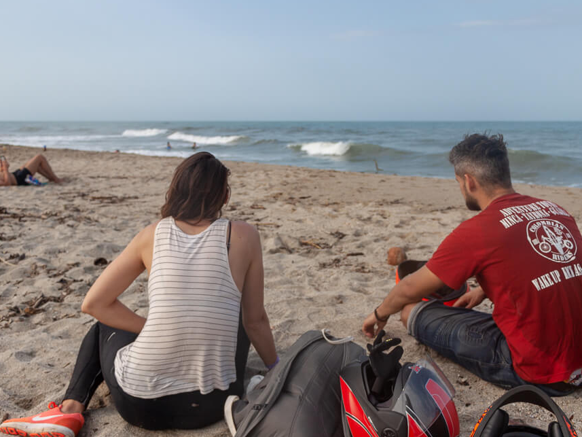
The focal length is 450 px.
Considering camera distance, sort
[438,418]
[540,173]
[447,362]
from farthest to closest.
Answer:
[540,173] > [447,362] > [438,418]

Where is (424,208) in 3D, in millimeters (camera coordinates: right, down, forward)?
(1963, -150, 6544)

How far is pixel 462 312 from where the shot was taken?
257 cm

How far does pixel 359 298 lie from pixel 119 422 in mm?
1955

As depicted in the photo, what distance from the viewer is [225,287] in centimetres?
197

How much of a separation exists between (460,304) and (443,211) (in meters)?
3.69

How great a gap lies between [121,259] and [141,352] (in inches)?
16.4

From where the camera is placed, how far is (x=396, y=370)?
1742 millimetres

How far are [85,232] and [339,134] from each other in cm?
2857

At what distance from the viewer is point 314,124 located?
67.4 meters

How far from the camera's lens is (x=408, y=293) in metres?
2.35

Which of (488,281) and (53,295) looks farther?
(53,295)

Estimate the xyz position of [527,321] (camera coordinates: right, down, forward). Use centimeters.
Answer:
(111, 48, 208)

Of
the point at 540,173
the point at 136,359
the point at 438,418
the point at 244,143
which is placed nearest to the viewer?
the point at 438,418

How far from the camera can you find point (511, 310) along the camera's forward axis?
2.13m

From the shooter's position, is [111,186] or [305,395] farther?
[111,186]

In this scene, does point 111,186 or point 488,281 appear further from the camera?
point 111,186

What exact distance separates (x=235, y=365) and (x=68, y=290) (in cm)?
219

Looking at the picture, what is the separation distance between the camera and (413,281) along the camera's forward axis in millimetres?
2311

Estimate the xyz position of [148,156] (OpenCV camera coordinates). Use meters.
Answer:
(-4.56, -1.98, 14.75)

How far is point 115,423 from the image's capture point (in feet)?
7.20

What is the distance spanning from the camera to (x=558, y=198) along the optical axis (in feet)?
24.0

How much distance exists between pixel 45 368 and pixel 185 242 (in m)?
1.42
